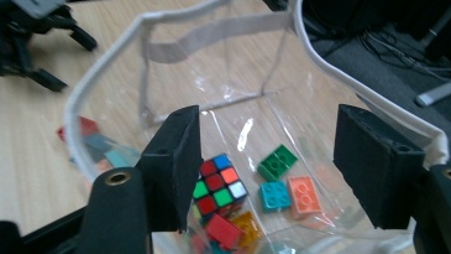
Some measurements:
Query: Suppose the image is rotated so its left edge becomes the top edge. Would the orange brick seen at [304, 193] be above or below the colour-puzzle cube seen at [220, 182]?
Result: Below.
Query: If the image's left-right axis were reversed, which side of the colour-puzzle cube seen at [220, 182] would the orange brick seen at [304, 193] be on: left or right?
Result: Left.
